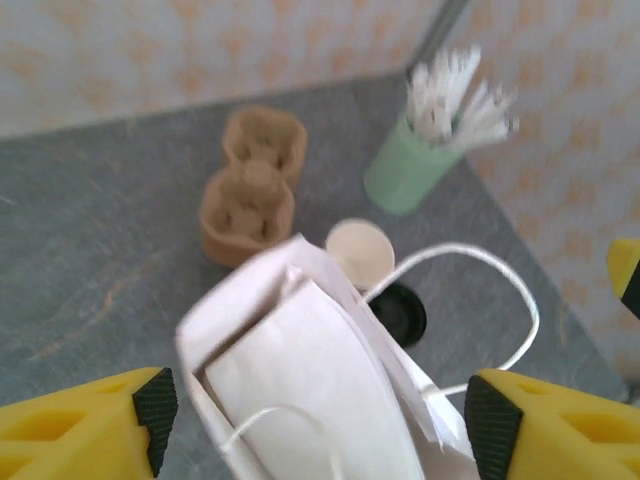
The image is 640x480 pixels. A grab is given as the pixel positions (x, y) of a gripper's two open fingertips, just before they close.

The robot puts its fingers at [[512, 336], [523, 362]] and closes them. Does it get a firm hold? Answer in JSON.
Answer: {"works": true}

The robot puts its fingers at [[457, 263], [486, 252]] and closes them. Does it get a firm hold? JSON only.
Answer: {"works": false, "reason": "off_balance"}

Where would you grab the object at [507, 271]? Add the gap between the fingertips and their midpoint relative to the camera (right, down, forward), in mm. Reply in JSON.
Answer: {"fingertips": [[478, 245], [488, 279]], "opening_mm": 62, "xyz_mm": [278, 35, 646]}

